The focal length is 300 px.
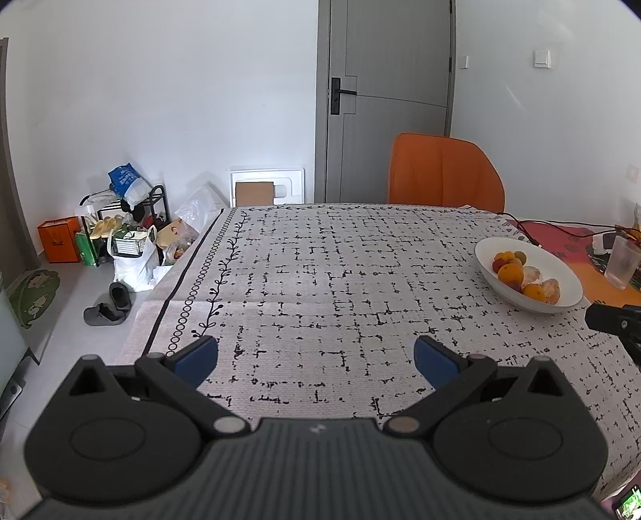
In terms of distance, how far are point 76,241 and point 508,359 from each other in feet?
8.030

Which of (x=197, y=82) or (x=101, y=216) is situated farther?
(x=101, y=216)

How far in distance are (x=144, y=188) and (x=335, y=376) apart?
186.3cm

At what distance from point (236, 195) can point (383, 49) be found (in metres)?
1.308

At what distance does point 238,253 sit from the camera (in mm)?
476

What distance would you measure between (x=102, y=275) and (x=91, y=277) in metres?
0.103

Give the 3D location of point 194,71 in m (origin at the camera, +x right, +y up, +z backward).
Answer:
(-0.748, 1.187, -1.395)

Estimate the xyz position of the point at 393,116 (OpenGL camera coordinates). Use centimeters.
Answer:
(46.9, 93.9, -164.2)

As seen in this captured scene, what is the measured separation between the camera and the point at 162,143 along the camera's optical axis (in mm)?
1606

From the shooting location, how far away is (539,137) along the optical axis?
92.1 cm

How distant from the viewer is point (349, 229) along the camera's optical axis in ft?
1.807

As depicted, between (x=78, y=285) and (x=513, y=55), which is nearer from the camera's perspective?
(x=513, y=55)

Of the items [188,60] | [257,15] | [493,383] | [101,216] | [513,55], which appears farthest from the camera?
[101,216]

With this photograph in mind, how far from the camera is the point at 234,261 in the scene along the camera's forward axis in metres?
0.453

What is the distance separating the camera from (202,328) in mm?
323

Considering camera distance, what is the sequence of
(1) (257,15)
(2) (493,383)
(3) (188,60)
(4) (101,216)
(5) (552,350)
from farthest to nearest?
1. (4) (101,216)
2. (3) (188,60)
3. (1) (257,15)
4. (5) (552,350)
5. (2) (493,383)

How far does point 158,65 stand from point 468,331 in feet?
6.694

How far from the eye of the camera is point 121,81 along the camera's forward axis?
132.5 cm

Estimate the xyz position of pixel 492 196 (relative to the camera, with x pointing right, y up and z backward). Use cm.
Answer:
(61.5, 25.0, -90.1)

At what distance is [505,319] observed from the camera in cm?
34.0

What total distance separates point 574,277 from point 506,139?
3.733 feet

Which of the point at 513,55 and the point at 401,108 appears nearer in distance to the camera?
the point at 513,55

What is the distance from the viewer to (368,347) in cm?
30.8
